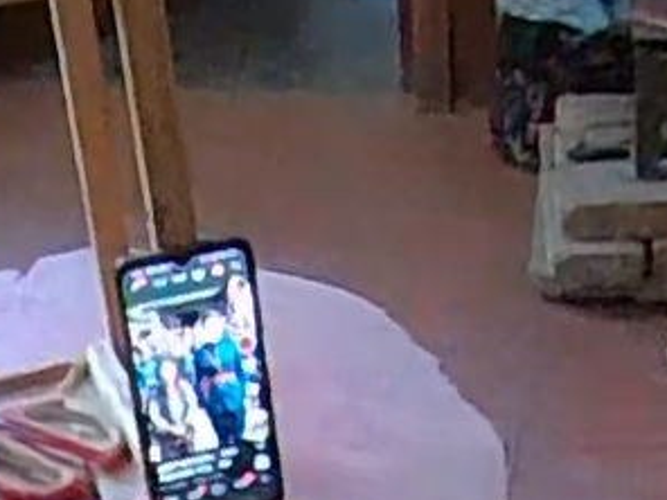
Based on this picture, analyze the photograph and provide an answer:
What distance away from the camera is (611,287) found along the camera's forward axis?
174.4 cm

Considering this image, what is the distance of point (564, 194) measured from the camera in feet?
6.06

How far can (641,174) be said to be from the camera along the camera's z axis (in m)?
1.76

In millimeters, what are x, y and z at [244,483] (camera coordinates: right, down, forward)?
(-49, 129, 783)

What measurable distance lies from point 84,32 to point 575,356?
3.793 feet

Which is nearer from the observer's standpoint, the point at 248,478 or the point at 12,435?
the point at 248,478

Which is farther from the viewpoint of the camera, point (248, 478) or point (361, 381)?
point (361, 381)

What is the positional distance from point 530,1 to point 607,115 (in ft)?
0.71

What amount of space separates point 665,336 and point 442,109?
53.3cm

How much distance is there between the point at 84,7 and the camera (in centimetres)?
70.6

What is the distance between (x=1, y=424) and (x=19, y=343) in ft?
0.41

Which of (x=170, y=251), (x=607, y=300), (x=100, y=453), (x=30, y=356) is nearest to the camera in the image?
(x=170, y=251)

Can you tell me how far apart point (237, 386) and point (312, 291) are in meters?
0.25

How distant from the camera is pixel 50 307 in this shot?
99.6cm

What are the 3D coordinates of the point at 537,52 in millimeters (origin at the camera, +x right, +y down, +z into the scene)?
(279, -272, 1997)

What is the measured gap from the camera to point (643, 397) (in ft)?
5.49

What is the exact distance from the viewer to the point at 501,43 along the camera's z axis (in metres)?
2.02

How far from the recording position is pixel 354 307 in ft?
3.33

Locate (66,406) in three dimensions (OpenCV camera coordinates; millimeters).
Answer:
(-173, 102, 912)

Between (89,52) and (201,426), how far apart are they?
8.24 inches

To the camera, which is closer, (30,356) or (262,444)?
(262,444)

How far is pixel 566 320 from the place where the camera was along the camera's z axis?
1.77m

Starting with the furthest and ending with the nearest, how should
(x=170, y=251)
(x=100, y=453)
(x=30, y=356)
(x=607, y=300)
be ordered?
1. (x=607, y=300)
2. (x=30, y=356)
3. (x=100, y=453)
4. (x=170, y=251)
